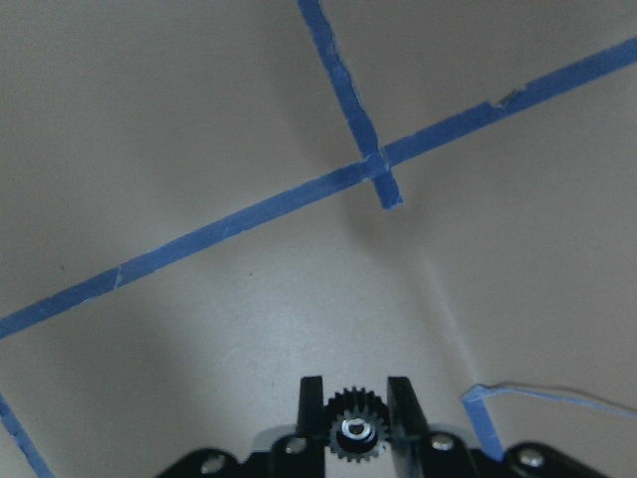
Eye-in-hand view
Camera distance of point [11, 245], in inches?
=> Around 9.1 inches.
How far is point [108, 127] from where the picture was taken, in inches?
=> Around 8.5 inches.
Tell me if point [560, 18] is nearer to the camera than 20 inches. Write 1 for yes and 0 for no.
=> 1
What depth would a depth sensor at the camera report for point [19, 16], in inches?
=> Around 8.1 inches.
